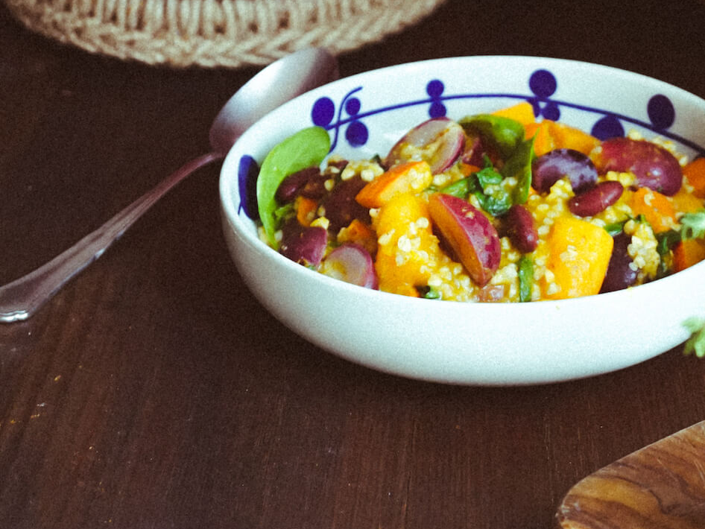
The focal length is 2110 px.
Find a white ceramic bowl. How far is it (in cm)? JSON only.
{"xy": [462, 321], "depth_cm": 67.9}
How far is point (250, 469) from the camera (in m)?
0.702
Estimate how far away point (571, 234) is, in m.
0.718
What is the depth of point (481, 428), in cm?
71.6
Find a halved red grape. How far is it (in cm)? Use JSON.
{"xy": [466, 235], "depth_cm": 70.7}
